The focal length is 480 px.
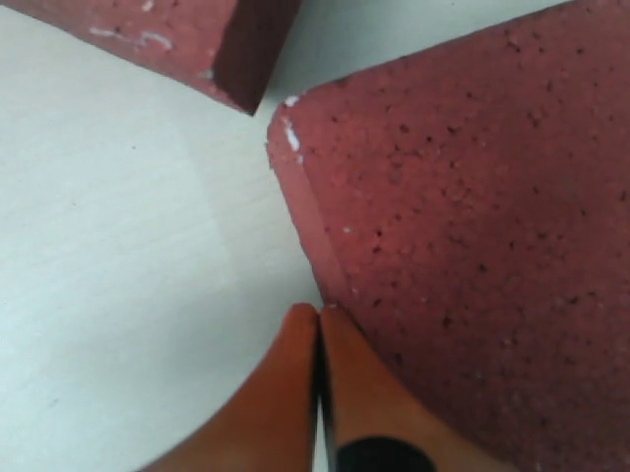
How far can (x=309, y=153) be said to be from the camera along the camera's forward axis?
0.101 meters

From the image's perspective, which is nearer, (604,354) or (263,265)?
(604,354)

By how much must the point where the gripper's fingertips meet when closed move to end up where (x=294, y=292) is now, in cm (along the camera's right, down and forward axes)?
(-0.7, -0.8, 2.5)

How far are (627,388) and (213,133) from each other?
0.397 ft

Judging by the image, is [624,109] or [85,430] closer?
[624,109]

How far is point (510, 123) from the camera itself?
10.5 cm

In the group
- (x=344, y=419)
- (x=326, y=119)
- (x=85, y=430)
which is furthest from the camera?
(x=85, y=430)

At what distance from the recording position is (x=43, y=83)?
0.131m

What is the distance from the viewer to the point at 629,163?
0.109m

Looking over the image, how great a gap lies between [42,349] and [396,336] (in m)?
0.094

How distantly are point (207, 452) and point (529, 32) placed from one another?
0.338 feet

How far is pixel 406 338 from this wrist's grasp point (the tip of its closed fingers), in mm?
25

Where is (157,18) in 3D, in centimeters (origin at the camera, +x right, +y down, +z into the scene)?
(-2.5, -3.2, 7.9)

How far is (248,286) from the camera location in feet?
0.465

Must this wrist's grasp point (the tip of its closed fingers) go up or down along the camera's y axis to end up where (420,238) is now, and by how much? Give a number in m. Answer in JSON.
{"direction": "up", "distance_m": 0.027}

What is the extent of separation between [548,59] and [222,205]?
9.0cm

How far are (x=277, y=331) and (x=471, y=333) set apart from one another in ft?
0.197

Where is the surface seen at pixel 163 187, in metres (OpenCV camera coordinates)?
(-0.042, -0.008, 0.137)

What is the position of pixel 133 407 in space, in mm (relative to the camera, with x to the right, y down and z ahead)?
(-50, 53, 135)

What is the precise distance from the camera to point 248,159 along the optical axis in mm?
142

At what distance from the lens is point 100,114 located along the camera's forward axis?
0.134 meters

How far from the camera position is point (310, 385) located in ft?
0.272

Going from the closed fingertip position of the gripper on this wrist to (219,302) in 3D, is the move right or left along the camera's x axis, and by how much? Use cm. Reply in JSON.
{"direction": "left", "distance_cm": 2.9}

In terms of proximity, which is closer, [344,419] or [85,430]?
[344,419]

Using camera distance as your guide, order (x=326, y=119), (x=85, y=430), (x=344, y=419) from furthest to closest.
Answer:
(x=85, y=430) > (x=326, y=119) > (x=344, y=419)

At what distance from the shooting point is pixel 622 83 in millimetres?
110
